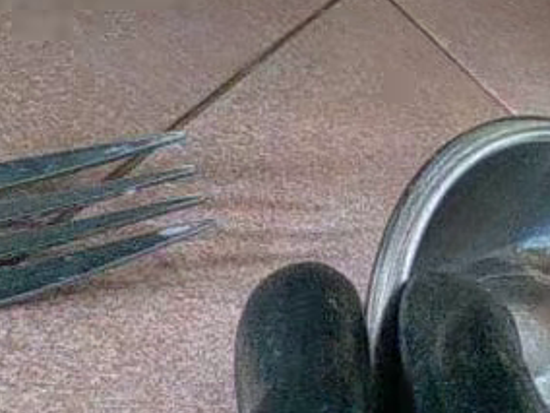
Between the point at (409, 61) and the point at (291, 295), the one that lies farther from the camera is the point at (409, 61).
The distance between the lens and the point at (312, 353) is 0.078 meters.
Looking through the camera, the point at (231, 90) is about 0.172 meters away.
The point at (337, 212) is at a depth of 0.163 meters.
By my estimate, the point at (359, 51) is 0.204 meters from the camera.
The range from the camera to the point at (514, 138) is 0.146 meters.
The estimated distance from the point at (359, 51) to the point at (291, 295) is 0.123 meters.
